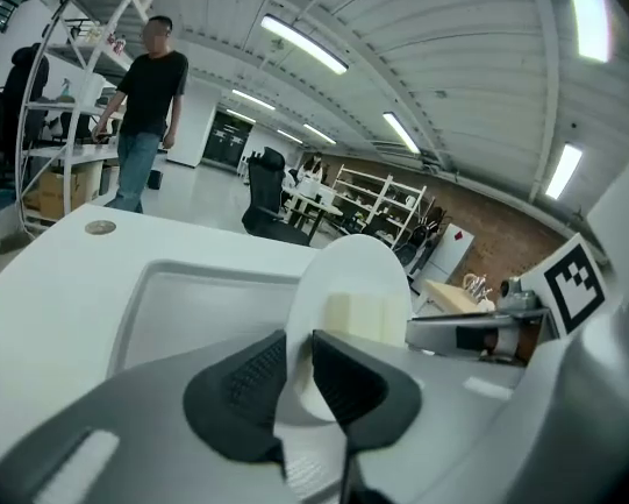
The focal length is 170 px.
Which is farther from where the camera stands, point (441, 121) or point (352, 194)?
point (352, 194)

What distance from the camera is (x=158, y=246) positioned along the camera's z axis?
0.706ft

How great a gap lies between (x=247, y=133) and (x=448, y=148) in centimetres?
534.9

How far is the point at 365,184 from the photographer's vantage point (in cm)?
439.9

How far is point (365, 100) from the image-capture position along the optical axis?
2520 mm

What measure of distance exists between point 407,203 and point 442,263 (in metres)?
1.43

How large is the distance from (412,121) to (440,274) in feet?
8.80

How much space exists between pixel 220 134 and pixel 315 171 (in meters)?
3.94

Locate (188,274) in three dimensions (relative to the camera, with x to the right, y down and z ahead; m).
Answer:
(-0.152, 0.028, 0.183)

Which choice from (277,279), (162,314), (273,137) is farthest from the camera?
(273,137)

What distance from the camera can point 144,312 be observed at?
0.379 ft

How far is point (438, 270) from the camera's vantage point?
2799 mm

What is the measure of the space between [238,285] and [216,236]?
0.580 feet

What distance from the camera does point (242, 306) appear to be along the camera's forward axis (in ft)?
0.61

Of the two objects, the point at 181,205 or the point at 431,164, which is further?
the point at 431,164

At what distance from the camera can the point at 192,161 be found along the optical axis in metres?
4.30

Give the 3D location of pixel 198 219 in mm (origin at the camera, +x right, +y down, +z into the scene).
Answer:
(-1489, -418, 1958)

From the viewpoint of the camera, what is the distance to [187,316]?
14.1 centimetres

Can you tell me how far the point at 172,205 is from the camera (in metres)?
1.90

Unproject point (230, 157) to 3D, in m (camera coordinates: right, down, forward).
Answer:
(-2.613, -3.001, 4.773)

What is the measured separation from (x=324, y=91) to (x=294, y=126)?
7.423ft

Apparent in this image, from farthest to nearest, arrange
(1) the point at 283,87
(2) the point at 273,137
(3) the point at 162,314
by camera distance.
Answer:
(2) the point at 273,137 → (1) the point at 283,87 → (3) the point at 162,314
